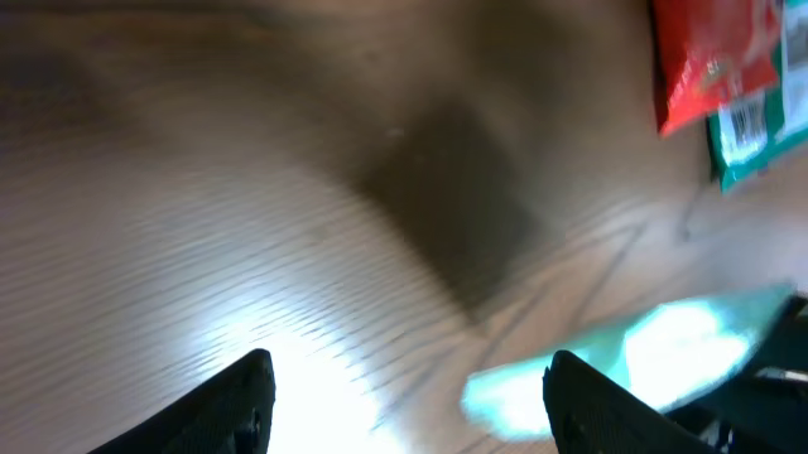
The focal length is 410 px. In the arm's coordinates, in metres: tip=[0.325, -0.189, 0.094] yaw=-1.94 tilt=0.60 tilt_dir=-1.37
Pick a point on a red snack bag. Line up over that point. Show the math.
Red snack bag: pixel (716, 33)
Spot straight below the gripper: (288, 271)
Gap right in the picture ≈ 0.269 m
Gap up in the picture ≈ 0.135 m
Picture right, in the arm's axes = (cos(yaw), sin(yaw)) = (cos(-1.94), sin(-1.94)) = (-0.361, -0.933)
Picture up, in the arm's axes = (-sin(yaw), cos(yaw)) = (0.933, -0.361)
Move = gap right * picture right + gap up * picture up = 0.269 * (-0.361, -0.933) + 0.135 * (0.933, -0.361) = (0.029, -0.300) m
New position = tip + move = (0.325, -0.189) + (0.029, -0.300) = (0.354, -0.489) m
Distance to move = sqrt(0.029^2 + (-0.300)^2) = 0.301 m
Already lined up (within 0.02 m)? 0.301 >= 0.02, so no
